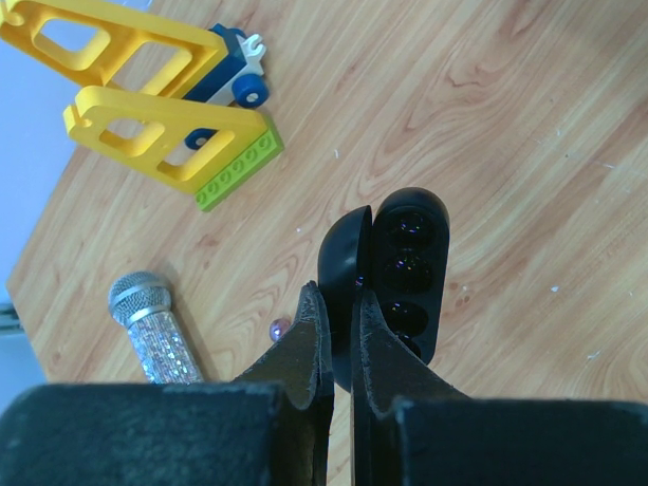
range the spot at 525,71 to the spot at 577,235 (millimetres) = 102
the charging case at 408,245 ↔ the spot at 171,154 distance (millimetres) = 352
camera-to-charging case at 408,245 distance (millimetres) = 141
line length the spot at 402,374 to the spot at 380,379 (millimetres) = 5
